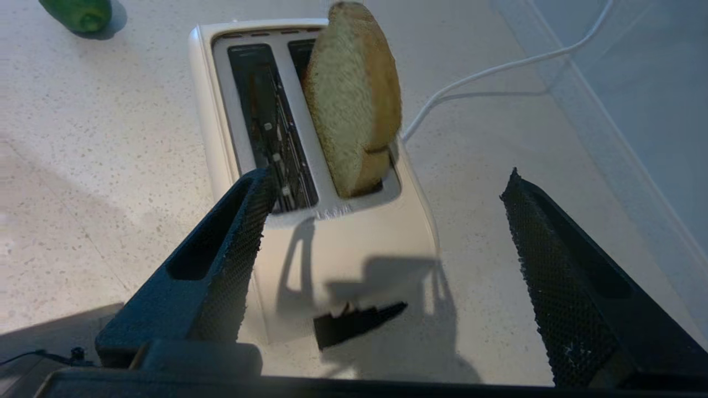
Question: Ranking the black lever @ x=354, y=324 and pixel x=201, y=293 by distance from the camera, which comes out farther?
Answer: the black lever @ x=354, y=324

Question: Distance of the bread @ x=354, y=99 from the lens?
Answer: 18.7cm

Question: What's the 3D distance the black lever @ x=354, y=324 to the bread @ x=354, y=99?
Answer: 12.5cm

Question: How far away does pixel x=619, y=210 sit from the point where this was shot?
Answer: 47.8cm

